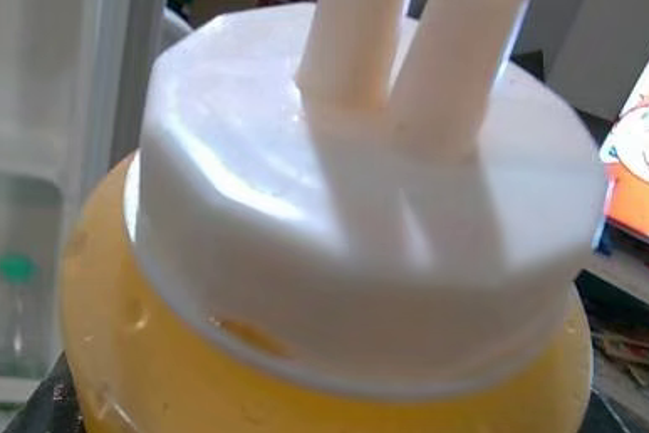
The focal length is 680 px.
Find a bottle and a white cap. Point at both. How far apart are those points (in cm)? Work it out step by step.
Bottle: pixel (406, 321), depth ≈ 5.5 cm
White cap: pixel (306, 287), depth ≈ 5.5 cm
Offset in the image plane ≈ 0.9 cm
Depth offset = 5.5 - 5.5 = 0.0 cm
Distance = sqrt(offset in the image plane^2 + depth offset^2) = sqrt(0.9^2 + 0.0^2) = 0.9 cm
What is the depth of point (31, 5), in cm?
53.9
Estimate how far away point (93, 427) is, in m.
0.061
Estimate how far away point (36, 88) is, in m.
0.568
